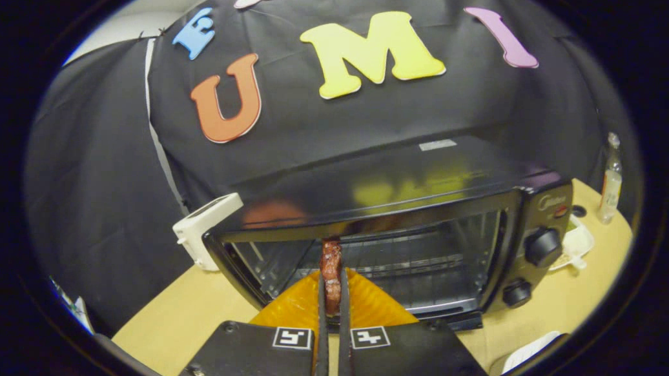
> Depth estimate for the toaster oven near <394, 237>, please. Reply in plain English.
It's about 33 cm away.
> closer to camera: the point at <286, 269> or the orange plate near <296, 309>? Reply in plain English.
Should be the orange plate near <296, 309>.
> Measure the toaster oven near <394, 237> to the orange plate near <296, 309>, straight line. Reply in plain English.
Close to 27 cm.
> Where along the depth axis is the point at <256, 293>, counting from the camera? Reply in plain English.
Looks like 20 cm.
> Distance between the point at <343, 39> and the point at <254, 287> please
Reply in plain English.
Approximately 68 cm.
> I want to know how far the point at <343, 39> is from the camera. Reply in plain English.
About 44 cm.
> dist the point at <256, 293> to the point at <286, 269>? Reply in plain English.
My estimate is 6 cm.
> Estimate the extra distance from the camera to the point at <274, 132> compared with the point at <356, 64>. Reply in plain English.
The point at <274, 132> is 10 cm farther back.
